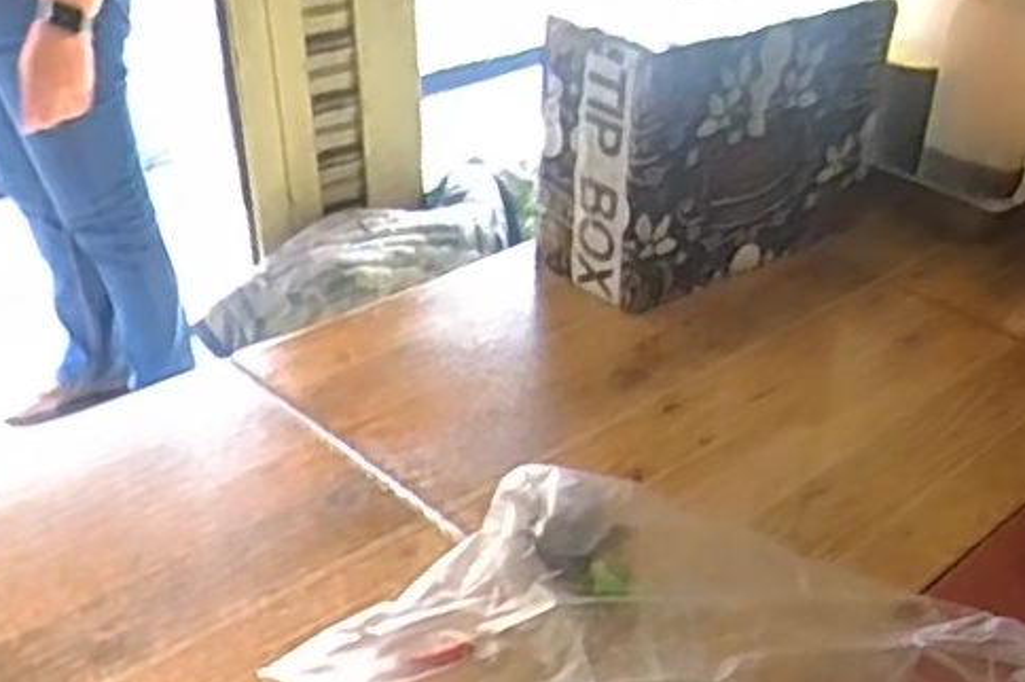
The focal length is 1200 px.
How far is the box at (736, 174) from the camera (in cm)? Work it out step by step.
Edges: (540, 156), (865, 156)
Real size ≈ 22.1 cm
Size in the image = 865 - 540 = 325 px
Distance from the camera = focal length · real size / size in the image = 1200 · 22.1 / 325 = 81.6 cm
